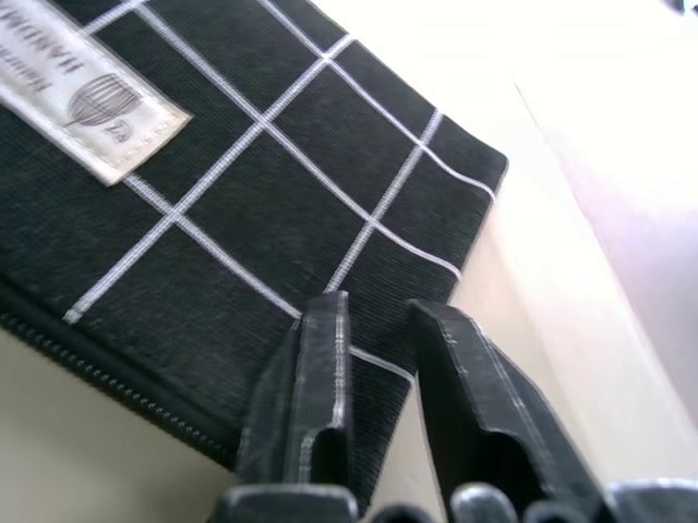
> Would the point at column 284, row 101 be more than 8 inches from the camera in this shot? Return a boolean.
False
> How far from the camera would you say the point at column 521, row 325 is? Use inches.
The point at column 521, row 325 sits about 5.5 inches away.
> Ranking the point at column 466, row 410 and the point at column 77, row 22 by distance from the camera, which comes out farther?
The point at column 77, row 22 is deeper.
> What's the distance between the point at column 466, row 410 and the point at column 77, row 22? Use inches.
4.5 inches
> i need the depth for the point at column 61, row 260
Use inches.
Maybe 3.0 inches.
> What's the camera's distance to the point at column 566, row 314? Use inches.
Its depth is about 5.7 inches.
